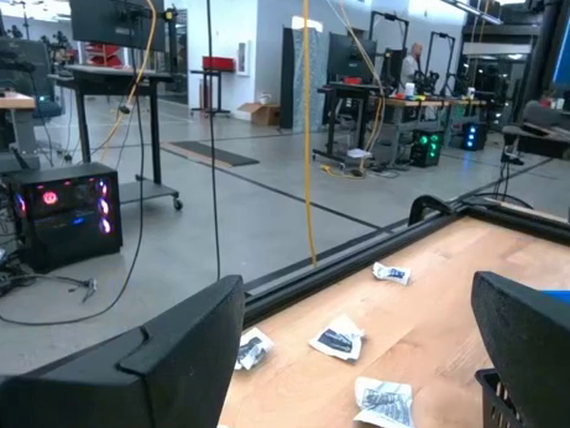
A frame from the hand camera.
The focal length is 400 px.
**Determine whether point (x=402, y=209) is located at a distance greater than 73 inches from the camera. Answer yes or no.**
Yes.

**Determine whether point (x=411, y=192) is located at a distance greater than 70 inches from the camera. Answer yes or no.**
Yes.

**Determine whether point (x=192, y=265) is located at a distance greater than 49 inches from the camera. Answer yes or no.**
Yes.

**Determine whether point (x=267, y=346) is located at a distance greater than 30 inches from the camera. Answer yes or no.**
No.

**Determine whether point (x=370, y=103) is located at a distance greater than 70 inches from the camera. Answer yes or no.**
Yes.

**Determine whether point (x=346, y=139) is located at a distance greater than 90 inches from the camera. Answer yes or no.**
Yes.

